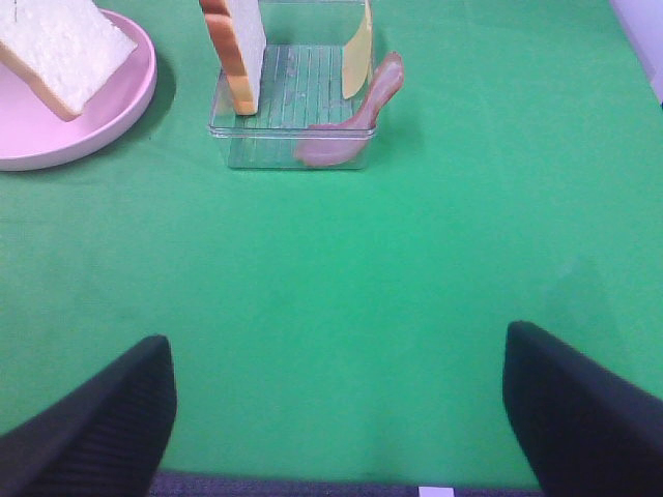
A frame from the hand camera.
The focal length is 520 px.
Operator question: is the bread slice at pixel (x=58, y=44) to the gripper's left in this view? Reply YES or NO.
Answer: YES
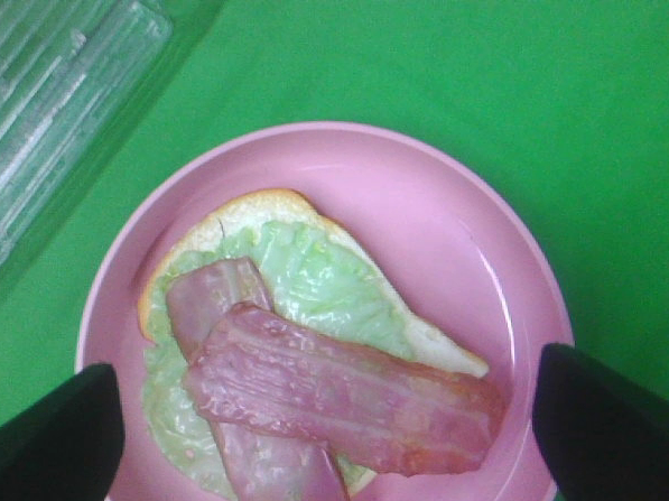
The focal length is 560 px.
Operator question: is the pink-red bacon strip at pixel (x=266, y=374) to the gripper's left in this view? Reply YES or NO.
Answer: YES
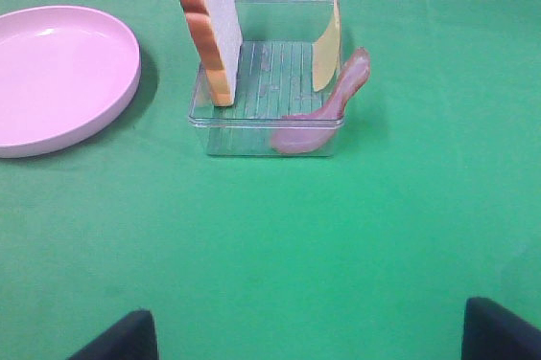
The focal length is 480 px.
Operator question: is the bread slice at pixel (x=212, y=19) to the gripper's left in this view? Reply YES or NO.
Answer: YES
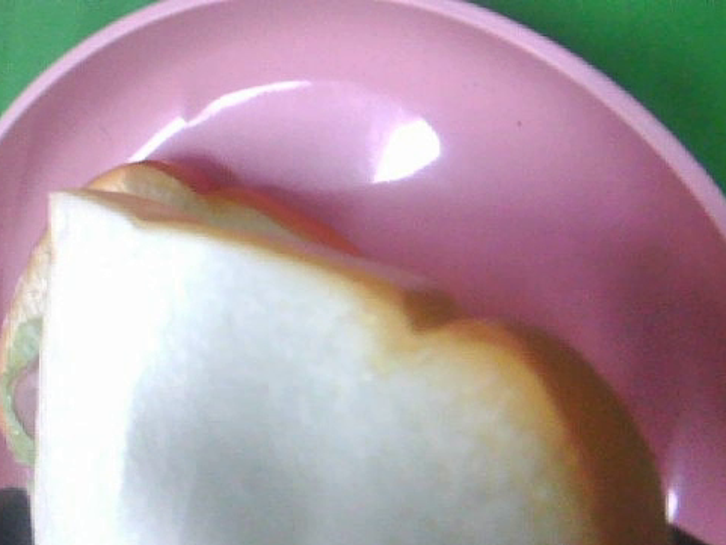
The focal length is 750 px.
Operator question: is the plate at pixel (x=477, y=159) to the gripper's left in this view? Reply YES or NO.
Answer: NO
